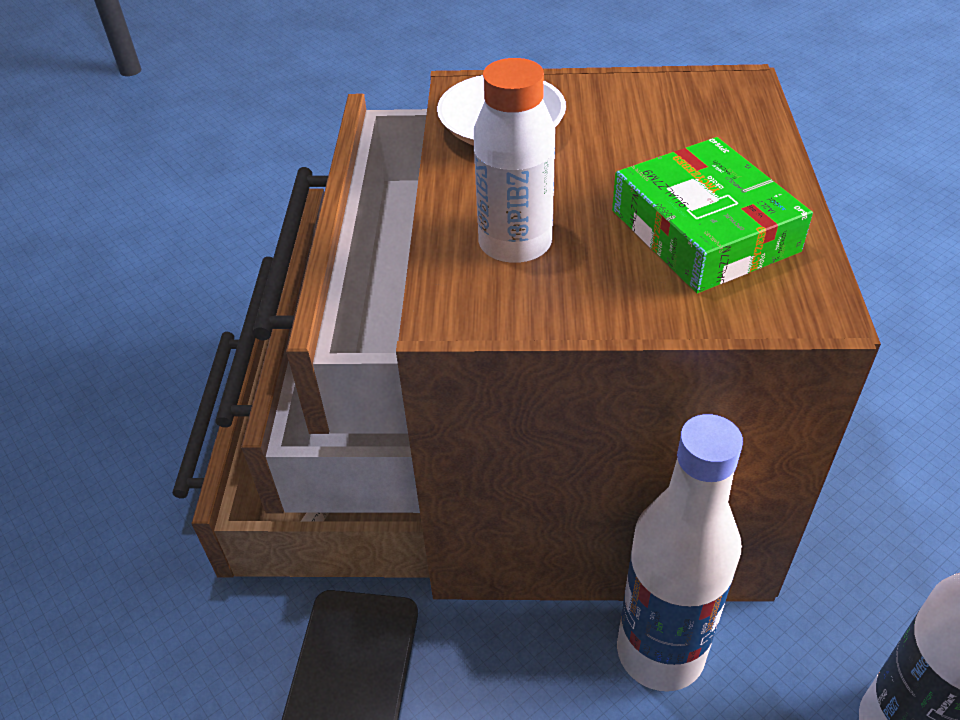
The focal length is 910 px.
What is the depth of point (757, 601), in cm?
64.0
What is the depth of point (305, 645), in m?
0.621
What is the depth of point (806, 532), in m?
0.678
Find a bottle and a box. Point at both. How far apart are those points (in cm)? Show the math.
Bottle: at (514, 162), depth ≈ 46.1 cm
Box: at (710, 213), depth ≈ 48.7 cm
Offset in the image plane ≈ 10.9 cm
Depth offset = 48.7 - 46.1 = 2.6 cm
Distance = sqrt(offset in the image plane^2 + depth offset^2) = sqrt(10.9^2 + 2.6^2) = 11.2 cm
